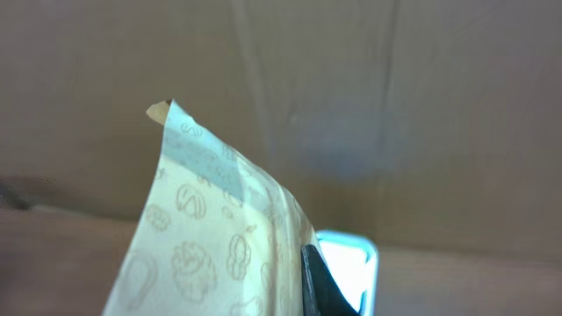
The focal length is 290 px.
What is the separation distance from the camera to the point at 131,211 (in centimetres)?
54.0

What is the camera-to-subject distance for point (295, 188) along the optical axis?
397mm

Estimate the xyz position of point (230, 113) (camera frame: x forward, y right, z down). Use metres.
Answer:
(0.336, -0.056, -0.051)

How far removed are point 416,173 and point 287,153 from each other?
0.508 feet

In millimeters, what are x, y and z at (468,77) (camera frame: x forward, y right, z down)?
(251, 169, -71)

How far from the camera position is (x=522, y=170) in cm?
30.1

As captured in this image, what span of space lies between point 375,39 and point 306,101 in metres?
0.089

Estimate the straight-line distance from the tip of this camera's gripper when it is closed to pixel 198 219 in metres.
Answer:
0.032

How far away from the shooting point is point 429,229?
39.3cm

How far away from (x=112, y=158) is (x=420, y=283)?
48.7cm

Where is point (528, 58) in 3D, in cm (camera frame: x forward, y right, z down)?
(23.2, 20.5, -8.1)

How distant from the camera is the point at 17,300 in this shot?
1.539ft

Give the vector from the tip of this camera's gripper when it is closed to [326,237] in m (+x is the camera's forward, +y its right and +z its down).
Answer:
(0.260, 0.060, 0.066)

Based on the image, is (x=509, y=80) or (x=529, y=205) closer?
(x=509, y=80)

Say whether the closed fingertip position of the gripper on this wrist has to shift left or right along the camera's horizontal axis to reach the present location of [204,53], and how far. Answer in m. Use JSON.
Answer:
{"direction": "left", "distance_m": 0.077}

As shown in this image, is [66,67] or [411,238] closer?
[66,67]

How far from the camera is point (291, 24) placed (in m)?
0.256

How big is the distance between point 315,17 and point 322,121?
10.7 cm

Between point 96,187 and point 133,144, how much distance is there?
0.175 meters

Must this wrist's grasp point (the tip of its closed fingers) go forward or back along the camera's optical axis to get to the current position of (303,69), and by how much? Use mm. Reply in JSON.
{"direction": "forward", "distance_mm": 186}

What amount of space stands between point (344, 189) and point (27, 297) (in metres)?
0.550

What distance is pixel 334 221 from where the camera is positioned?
16.79 inches

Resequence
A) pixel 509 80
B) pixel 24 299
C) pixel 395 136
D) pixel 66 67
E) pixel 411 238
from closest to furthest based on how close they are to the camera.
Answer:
pixel 509 80 → pixel 395 136 → pixel 66 67 → pixel 411 238 → pixel 24 299

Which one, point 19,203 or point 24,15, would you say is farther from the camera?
point 19,203

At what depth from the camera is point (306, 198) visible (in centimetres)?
40.7

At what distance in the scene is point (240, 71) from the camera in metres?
0.297

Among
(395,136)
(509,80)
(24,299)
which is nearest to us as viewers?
(509,80)
